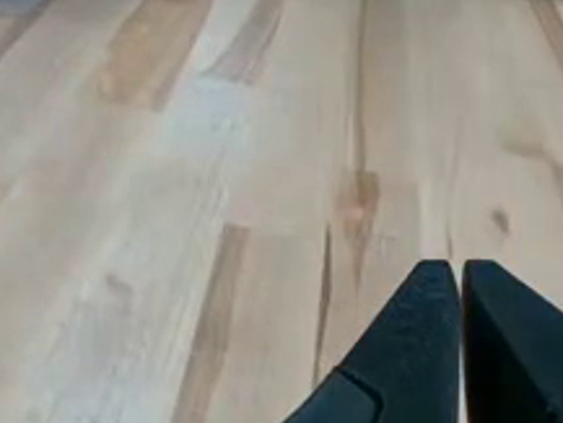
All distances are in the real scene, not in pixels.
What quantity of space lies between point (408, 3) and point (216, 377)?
406 millimetres

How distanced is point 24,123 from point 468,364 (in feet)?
1.136

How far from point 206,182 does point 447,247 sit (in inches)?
4.45

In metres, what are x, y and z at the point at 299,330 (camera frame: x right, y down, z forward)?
(0.008, 0.045, 0.322)

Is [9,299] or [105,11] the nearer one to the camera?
[9,299]

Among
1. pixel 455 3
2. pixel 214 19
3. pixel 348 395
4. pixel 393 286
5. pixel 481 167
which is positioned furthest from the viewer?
pixel 455 3

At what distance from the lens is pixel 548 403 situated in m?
0.067

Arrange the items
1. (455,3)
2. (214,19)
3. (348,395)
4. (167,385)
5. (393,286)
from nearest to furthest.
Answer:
(348,395) → (167,385) → (393,286) → (214,19) → (455,3)

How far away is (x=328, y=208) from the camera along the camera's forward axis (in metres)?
0.387

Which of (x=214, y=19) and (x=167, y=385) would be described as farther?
(x=214, y=19)

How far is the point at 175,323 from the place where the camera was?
31.6 centimetres

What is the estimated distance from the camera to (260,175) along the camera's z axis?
1.314 feet

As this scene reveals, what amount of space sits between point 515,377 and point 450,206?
1.098 feet

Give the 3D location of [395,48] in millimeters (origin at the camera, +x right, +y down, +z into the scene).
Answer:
(77, -109, 550)

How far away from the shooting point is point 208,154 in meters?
0.408

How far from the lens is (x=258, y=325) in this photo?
32.0 centimetres

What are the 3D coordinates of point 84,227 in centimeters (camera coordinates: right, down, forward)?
(-7.7, 0.6, 35.1)

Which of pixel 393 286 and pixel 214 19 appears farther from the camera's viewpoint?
pixel 214 19

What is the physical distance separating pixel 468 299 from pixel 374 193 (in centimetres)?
31.3

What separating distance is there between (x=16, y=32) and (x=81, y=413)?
269 mm

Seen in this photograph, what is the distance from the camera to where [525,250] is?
38.5 centimetres

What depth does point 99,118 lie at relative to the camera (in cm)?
42.0

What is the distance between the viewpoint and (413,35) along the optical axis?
0.573 metres
